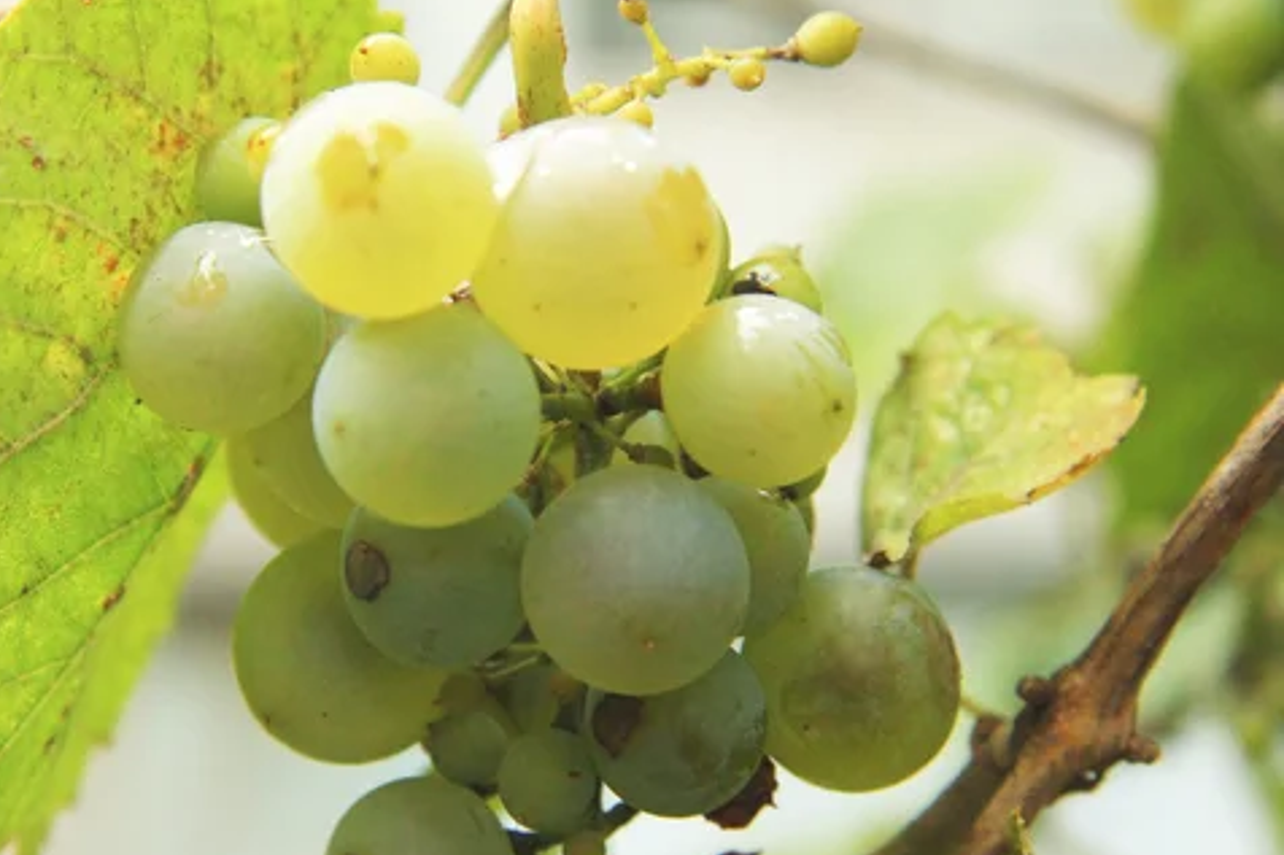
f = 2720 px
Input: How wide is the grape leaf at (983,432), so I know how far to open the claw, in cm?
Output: 1.7 cm
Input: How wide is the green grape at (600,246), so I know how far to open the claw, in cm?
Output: 1.7 cm
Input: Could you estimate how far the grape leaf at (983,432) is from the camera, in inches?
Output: 9.3 in
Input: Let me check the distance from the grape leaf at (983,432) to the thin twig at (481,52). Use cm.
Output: 5.5 cm
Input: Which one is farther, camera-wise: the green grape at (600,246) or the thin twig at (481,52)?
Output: the thin twig
